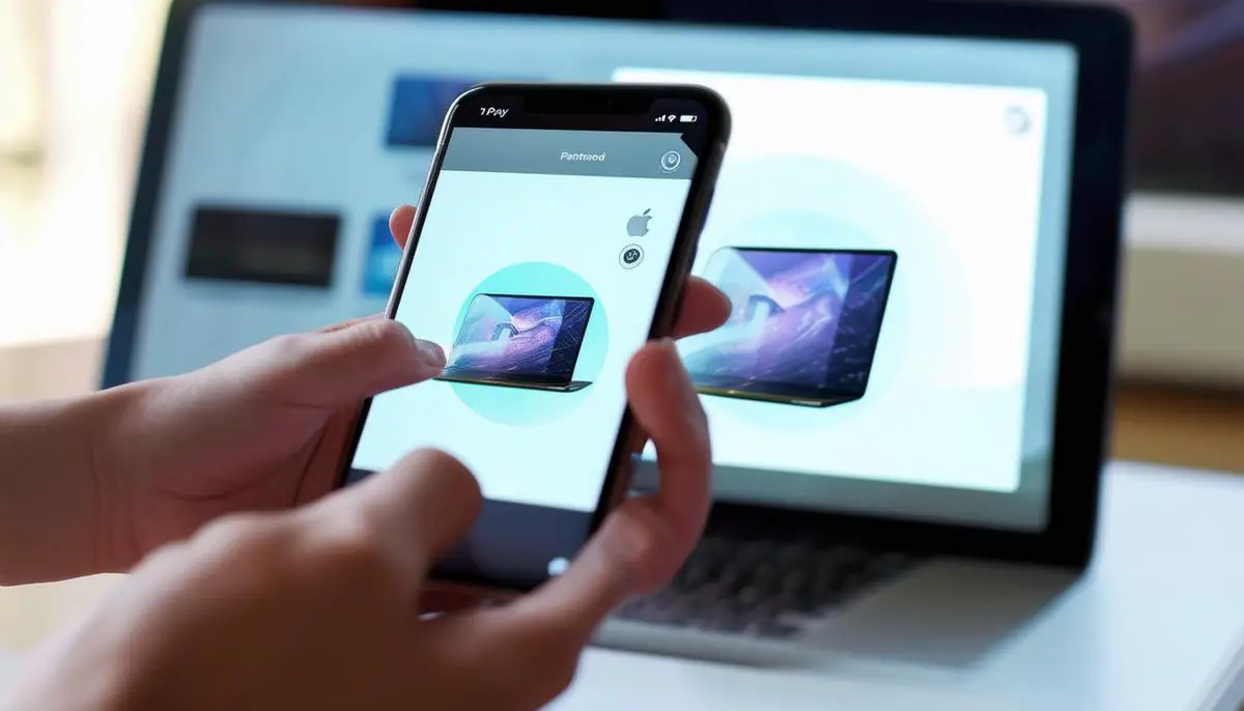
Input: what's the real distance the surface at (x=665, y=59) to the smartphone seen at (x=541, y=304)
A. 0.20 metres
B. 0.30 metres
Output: A
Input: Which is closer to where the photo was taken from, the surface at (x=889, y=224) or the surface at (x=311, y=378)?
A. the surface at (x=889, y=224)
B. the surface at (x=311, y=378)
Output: B
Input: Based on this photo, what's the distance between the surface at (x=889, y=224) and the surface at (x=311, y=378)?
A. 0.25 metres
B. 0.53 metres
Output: A
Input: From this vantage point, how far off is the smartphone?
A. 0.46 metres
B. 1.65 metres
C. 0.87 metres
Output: A
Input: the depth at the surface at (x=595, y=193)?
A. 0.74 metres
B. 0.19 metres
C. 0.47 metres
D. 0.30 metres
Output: C
